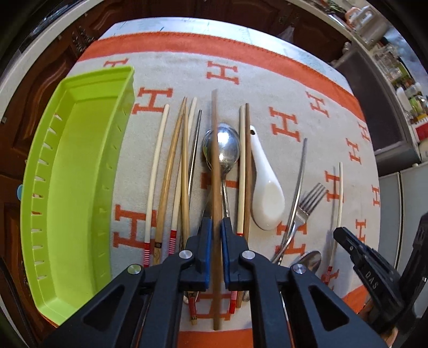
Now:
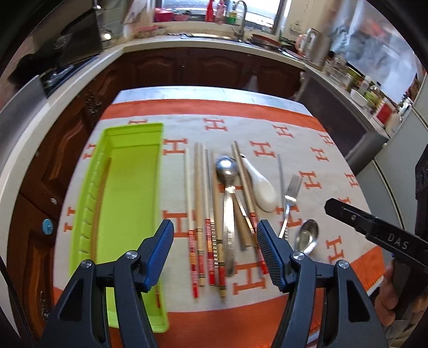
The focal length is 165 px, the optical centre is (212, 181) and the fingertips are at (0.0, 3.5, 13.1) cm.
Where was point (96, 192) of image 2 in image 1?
[45, 171]
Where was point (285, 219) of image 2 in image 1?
[285, 243]
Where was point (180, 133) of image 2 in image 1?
[166, 80]
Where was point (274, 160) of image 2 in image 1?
[296, 147]
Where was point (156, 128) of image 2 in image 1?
[122, 74]
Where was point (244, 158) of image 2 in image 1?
[253, 135]
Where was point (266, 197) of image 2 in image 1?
[267, 207]
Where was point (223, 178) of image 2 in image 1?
[211, 164]
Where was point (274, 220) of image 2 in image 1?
[269, 243]
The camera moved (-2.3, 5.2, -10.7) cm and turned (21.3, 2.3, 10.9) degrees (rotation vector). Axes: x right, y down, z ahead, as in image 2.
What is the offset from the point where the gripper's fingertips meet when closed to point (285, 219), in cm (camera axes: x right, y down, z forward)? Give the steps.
Same point in image 1: (285, 243)
Lens distortion: large, but it mostly cancels out here
With the camera's turn undone = (285, 243) rotated by (-21.3, -2.3, -10.9) degrees = (312, 306)
Shift in y = 306 - 219 = 87 px
Pixels from centre = 306 - 181 = 125 px
Depth = (focal length × move down - pixels from centre × move ahead) / shift = (165 × 5.2 - 125 × (-10.7)) / 87 = (858 - (-1337.5)) / 87 = 2195.5 / 87 = 25.2 cm
Right of the camera ≈ 12.2 cm
Down from the camera ≈ 6.3 cm
From the fingertips = (right, down, depth) - fingertips = (12.2, 6.3, 25.2) - (0.0, 3.5, 13.1) = (12.2, 2.8, 12.1) cm
Between the fingers? no
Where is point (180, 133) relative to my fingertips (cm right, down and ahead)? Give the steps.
Same point in image 1: (166, 80)
Lens distortion: too large to triangulate
Estimated depth ≈ 32.5 cm
Right of the camera ≈ -6.8 cm
Down from the camera ≈ -9.8 cm
From the fingertips = (right, down, depth) - fingertips = (-6.8, -9.8, 32.5) - (0.0, 3.5, 13.1) = (-6.8, -13.3, 19.4) cm
Between the fingers? no
